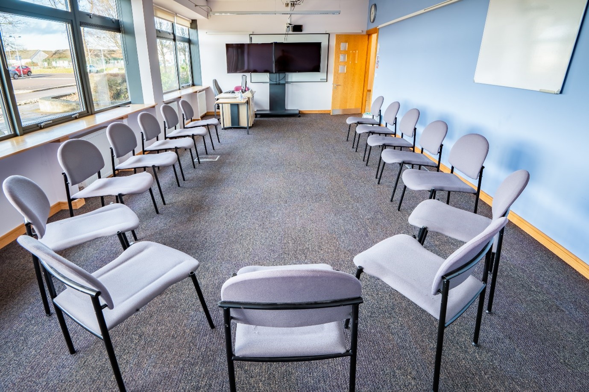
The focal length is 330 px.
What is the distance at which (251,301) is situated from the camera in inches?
44.3

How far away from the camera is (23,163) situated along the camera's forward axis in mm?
3012

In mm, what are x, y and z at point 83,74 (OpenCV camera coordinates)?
(-2629, -1517, 4152)

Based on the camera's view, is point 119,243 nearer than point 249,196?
Yes

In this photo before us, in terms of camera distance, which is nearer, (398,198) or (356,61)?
(398,198)

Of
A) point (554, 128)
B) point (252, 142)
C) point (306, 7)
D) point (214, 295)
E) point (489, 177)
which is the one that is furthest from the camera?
point (306, 7)

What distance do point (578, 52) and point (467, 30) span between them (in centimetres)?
168

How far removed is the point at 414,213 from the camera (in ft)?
7.33

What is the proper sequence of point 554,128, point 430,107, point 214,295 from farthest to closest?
point 430,107, point 554,128, point 214,295

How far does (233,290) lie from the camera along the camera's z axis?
3.59 ft

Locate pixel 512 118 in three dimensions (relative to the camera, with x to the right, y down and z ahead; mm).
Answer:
(2099, -746, 3211)

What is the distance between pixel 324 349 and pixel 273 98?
329 inches

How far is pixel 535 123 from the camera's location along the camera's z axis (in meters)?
2.93

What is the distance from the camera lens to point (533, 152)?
2.96 m

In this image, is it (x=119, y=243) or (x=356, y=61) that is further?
(x=356, y=61)

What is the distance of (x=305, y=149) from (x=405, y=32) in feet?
8.87

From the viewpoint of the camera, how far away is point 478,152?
281 centimetres

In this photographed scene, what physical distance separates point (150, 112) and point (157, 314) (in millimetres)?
4291

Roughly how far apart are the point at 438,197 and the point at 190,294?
9.40 feet

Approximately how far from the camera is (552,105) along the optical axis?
8.97ft

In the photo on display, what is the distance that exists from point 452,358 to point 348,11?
8.68 m

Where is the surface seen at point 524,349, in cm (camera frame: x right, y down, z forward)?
(122, 82, 178)

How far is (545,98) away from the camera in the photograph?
2807 mm
